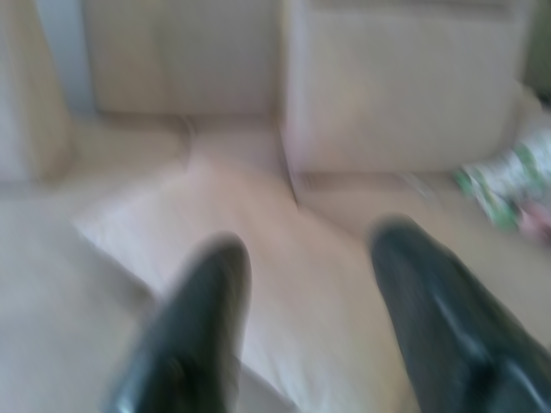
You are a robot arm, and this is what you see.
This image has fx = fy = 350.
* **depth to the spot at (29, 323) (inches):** 20.3
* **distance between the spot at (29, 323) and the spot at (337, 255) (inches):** 18.4
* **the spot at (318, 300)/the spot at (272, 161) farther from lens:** spot at (272, 161)
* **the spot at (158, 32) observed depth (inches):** 39.9
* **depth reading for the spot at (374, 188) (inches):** 35.0
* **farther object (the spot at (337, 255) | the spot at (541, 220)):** spot at (541, 220)
